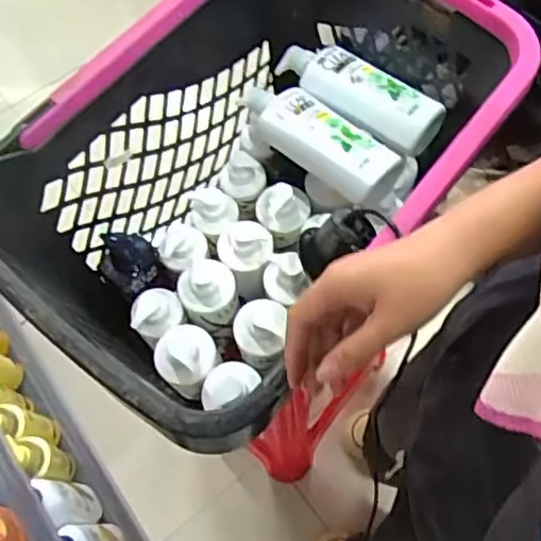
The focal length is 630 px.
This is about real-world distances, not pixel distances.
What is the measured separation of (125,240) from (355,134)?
0.316 m

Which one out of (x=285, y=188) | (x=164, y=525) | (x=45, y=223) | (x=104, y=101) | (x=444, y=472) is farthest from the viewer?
(x=164, y=525)

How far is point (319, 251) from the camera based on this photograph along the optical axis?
70.3 centimetres

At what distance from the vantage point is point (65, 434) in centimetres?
121.9

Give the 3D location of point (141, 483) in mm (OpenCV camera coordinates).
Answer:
(-279, 460, 1392)

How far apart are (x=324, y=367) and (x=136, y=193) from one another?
46.0 centimetres

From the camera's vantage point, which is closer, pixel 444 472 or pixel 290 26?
pixel 444 472

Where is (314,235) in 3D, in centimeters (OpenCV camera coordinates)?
(5.1, -4.2, 73.6)

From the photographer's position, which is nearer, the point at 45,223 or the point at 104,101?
the point at 104,101

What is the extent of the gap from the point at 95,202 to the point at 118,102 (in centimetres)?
12.8

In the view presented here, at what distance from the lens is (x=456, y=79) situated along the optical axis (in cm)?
76.3

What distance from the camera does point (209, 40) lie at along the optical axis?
0.751m

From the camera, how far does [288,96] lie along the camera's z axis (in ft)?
2.559

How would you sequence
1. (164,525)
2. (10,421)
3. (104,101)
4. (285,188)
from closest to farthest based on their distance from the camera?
(104,101)
(285,188)
(10,421)
(164,525)

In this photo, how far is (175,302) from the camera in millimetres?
804

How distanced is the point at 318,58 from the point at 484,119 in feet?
0.928

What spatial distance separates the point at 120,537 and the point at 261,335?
0.593 meters

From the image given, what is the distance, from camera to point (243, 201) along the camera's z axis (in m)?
0.882

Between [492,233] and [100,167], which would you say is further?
[100,167]

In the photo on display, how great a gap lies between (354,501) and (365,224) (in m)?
0.895

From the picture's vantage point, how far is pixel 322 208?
868 mm

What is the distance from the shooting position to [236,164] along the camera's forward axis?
2.745ft

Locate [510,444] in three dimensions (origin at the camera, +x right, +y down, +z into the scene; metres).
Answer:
(0.130, 0.094, 0.343)
